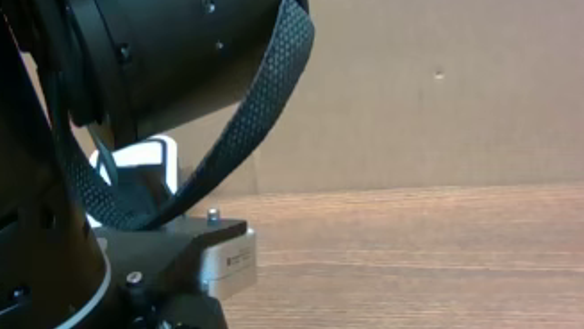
what depth is the surface at 86,124 at
Options: 127.2 cm | 13.7 cm | 60.6 cm | 28.8 cm
-> 13.7 cm
the depth at the surface at 166,8?
Options: 22.7 cm | 13.4 cm
-> 13.4 cm
For this image, determine the depth of the surface at 342,102.
Options: 32.7 cm | 60.6 cm
-> 60.6 cm
So which is further, the surface at 513,24 or the surface at 145,0?
Options: the surface at 145,0 | the surface at 513,24
-> the surface at 513,24
Depth of the surface at 383,4 from the viewer?
Options: 8.4 cm | 15.9 cm | 30.0 cm | 56.5 cm
-> 56.5 cm
